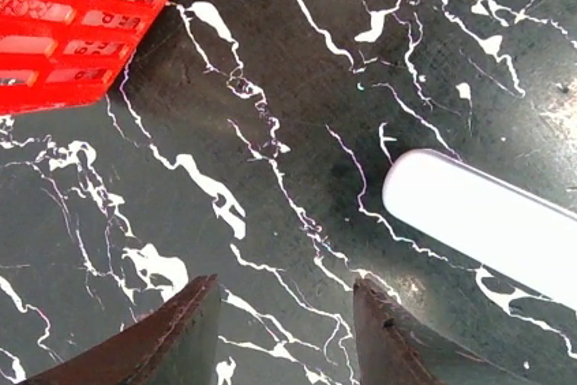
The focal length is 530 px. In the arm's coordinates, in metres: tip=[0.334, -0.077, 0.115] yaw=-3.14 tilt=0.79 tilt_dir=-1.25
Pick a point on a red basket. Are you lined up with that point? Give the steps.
Red basket: at (11, 2)
Where the gripper would land if it went straight down: (353, 235)
Error right in the image ≈ -0.093 m
Error up in the image ≈ 0.084 m
Image right, in the arm's axes = (cos(yaw), sin(yaw)) = (cos(-3.14), sin(-3.14)) = (-1.000, -0.002)
Image up, in the arm's axes = (-sin(yaw), cos(yaw)) = (0.002, -1.000)
Move = error right × image right + error up × image up = -0.093 × (-1.000, -0.002) + 0.084 × (0.002, -1.000) = (0.093, -0.084) m
Target = tip + move = (0.334, -0.077) + (0.093, -0.084) = (0.427, -0.161) m
Distance to move = √(0.093² + (-0.084)²) = 0.125 m
Lined up (within 0.02 m)? 0.125 ≥ 0.02, so no
